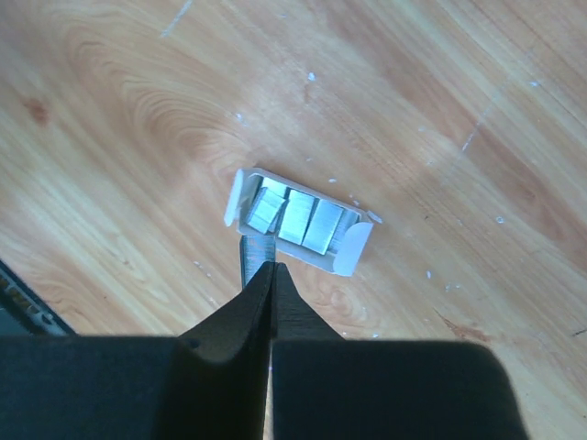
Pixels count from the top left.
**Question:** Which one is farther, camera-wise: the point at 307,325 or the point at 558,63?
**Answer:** point at 558,63

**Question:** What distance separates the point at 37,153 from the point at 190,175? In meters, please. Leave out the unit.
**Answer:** 0.103

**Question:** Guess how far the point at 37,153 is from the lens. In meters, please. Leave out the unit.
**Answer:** 0.233

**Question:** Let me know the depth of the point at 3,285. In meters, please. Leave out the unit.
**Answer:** 0.285

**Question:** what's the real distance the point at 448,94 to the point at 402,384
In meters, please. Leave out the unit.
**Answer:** 0.157

